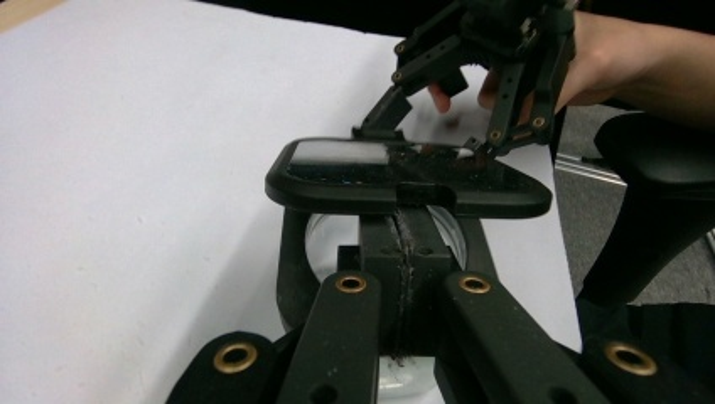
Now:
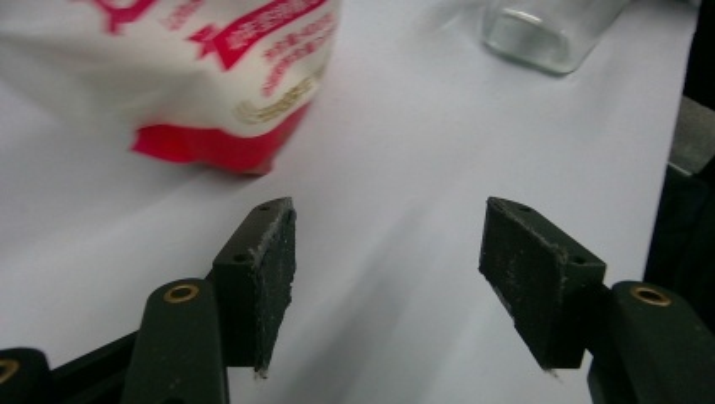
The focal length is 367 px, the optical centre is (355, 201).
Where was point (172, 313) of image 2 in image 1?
on the gripper
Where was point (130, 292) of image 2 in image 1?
out of view
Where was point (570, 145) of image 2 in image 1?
out of view
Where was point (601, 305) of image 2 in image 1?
on the gripper
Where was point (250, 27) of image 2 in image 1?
out of view
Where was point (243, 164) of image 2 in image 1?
out of view
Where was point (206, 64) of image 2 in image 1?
out of view
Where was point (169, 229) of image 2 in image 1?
out of view
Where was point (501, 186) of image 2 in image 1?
out of view
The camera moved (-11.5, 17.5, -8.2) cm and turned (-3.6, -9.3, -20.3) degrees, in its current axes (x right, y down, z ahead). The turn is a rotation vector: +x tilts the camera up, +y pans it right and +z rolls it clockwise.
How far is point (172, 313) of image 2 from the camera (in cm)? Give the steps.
In image 1: it moves with the camera, so can't triangulate
Depth: about 6.2 cm
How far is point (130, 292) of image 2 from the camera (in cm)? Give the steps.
In image 1: out of view, so can't triangulate
Depth: about 13.4 cm
